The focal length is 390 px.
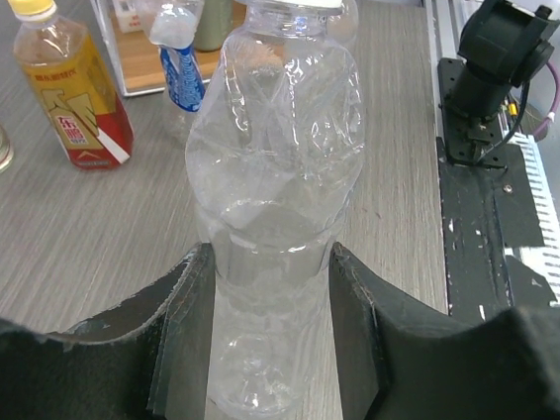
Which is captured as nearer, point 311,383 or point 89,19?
point 311,383

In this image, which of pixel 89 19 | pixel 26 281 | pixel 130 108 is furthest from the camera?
pixel 89 19

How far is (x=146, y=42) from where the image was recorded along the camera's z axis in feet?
1.781

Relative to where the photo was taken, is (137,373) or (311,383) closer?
(137,373)

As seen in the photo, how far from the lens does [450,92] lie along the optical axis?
1.643 feet

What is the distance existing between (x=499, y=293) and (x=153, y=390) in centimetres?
38.4

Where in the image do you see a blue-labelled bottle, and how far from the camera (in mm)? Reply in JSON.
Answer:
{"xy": [177, 45], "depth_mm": 345}

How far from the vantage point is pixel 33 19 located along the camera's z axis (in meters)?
0.299

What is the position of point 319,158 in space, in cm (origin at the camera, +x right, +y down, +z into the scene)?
(1.3, -1.6, 12.5)

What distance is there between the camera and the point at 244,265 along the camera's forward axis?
0.140 m

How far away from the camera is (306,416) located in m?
0.308

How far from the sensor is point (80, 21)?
1.929 feet

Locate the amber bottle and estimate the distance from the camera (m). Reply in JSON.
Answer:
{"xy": [68, 84], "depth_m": 0.332}

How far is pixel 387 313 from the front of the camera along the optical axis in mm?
81

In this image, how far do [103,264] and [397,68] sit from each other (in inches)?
18.33

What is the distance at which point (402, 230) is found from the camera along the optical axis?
1.338 feet

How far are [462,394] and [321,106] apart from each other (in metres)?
0.095

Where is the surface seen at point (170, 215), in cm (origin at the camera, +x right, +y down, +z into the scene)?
(-11.3, 0.6, 40.4)

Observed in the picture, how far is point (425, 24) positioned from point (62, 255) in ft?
2.048
